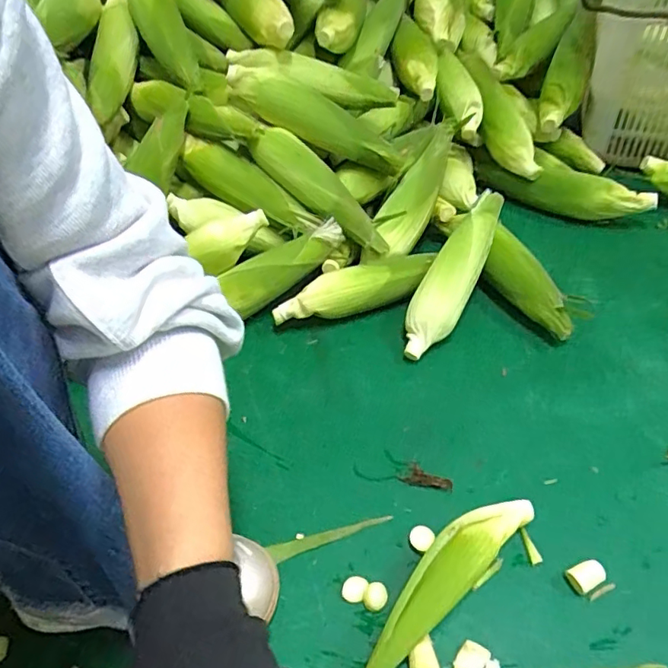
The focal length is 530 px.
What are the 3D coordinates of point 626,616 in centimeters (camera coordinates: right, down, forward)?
(25.1, 24.3, 45.5)

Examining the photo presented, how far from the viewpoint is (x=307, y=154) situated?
0.75 meters

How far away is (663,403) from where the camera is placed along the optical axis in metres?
0.61

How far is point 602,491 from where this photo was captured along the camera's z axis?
533mm

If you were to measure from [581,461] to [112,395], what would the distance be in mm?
473

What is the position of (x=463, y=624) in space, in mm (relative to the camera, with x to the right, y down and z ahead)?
(112, 251, 458)

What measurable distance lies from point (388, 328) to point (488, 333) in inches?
5.25

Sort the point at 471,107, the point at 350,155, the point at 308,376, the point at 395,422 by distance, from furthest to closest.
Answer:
the point at 471,107, the point at 350,155, the point at 308,376, the point at 395,422

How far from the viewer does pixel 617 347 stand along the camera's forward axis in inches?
25.72

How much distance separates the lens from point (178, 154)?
76.6 cm

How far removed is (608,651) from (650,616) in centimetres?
5.2

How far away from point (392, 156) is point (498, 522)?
0.50 metres

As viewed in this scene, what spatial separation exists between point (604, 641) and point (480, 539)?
0.12 metres

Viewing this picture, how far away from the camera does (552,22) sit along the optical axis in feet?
2.81

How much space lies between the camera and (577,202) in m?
0.81

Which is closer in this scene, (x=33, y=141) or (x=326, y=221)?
(x=33, y=141)

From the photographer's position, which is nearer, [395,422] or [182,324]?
[182,324]

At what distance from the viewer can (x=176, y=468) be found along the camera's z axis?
0.25 m

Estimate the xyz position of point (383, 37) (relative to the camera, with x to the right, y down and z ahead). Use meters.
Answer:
(0.094, -0.566, 1.011)

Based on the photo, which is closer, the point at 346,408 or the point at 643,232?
the point at 346,408

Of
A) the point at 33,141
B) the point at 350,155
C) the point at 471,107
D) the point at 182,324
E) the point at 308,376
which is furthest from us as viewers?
the point at 471,107

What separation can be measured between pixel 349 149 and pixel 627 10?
0.47 meters

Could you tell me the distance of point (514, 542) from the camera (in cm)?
50.0
